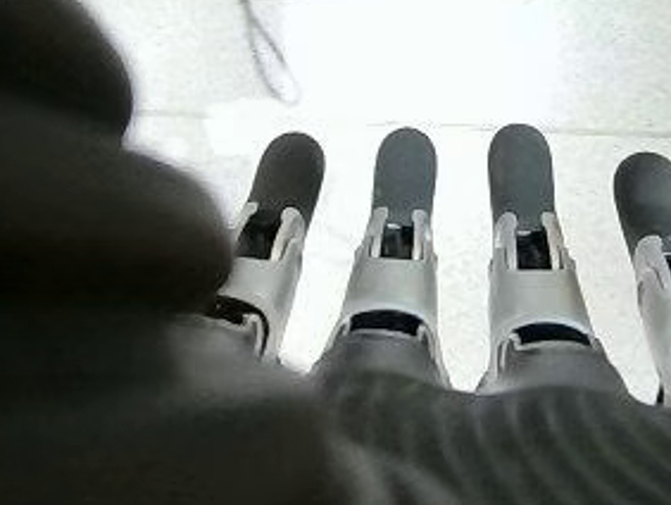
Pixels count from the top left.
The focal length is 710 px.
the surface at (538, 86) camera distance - 0.535 m
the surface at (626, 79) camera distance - 0.531 m
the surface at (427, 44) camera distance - 0.526 m
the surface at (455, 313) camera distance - 0.595 m
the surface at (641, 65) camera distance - 0.527 m
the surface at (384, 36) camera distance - 0.525 m
